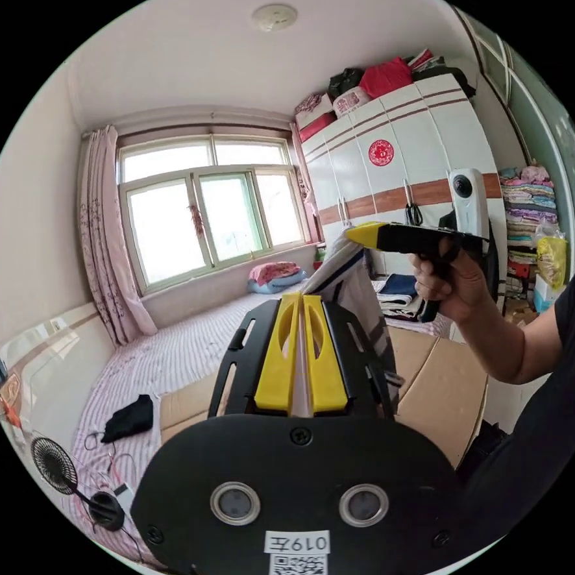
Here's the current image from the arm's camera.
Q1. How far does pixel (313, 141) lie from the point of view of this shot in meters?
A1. around 2.10 m

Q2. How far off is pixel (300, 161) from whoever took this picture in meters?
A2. around 2.46 m

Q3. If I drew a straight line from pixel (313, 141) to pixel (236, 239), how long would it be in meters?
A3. around 1.79 m

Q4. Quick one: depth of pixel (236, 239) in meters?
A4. around 2.44 m

